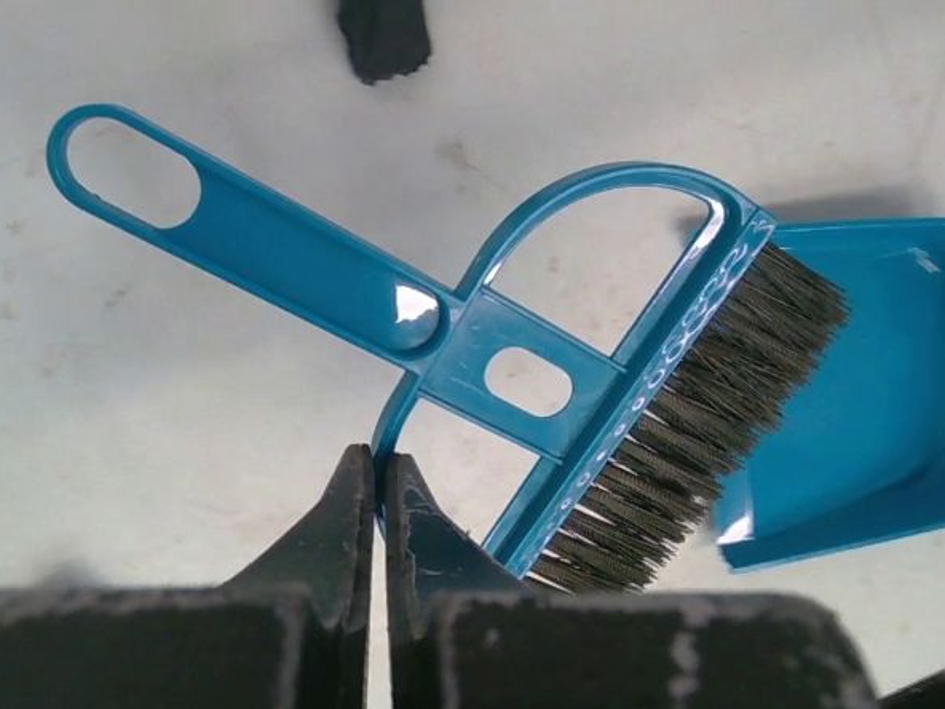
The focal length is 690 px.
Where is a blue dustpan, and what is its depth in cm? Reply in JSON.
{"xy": [885, 463], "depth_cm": 27.2}
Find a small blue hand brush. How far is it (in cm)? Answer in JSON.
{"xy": [660, 423], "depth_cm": 15.1}
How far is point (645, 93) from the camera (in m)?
0.243
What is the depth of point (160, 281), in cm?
22.6
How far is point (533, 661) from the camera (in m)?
0.033
